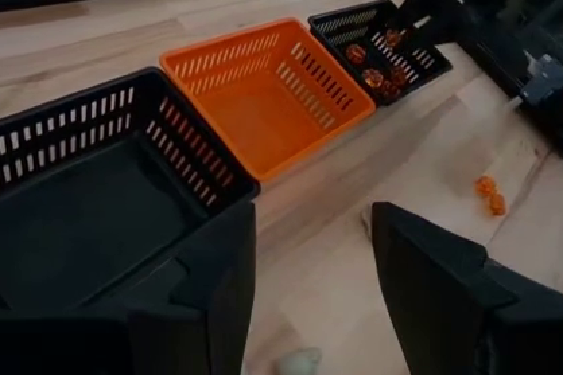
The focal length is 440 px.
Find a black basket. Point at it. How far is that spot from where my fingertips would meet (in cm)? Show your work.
Where the fingertips would meet: pixel (322, 224), depth ≈ 11.0 cm
Black basket: pixel (53, 198), depth ≈ 27.0 cm
Forward = object depth − fingertip depth = 27.0 − 11.0 = 16.0 cm
Right of the fingertips ≈ -15.3 cm
Down from the fingertips ≈ 1.2 cm
Distance = √(forward² + right² + down²) = √(16.0² + (-15.3)² + 1.2²) = 22.2 cm
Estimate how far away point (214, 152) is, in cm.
28.7
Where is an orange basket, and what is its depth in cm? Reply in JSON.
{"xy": [276, 97], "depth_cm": 41.0}
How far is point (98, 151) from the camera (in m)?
0.300
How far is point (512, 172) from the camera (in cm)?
52.6
